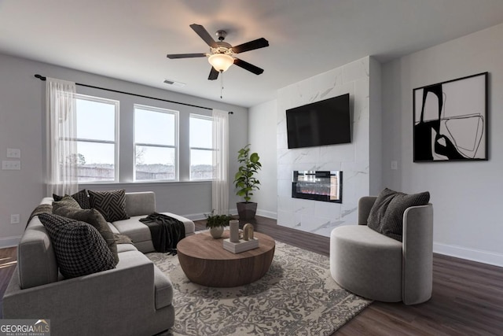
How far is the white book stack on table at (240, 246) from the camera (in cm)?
243.9
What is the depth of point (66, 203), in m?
2.477
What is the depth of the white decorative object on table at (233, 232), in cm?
249.2
